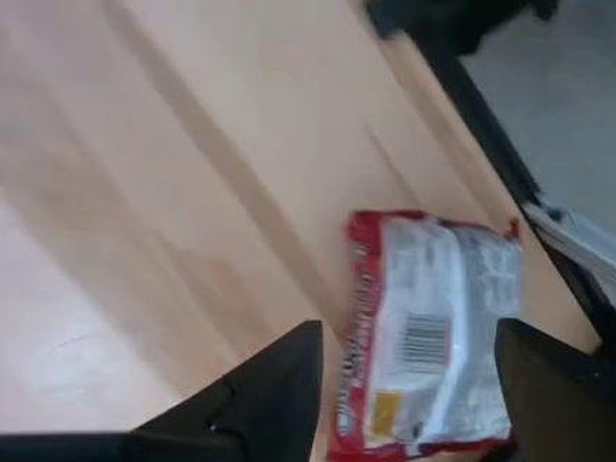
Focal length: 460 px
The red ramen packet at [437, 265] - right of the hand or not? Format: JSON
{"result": true}
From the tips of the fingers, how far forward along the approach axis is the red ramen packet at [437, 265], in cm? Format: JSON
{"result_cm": 13.6}
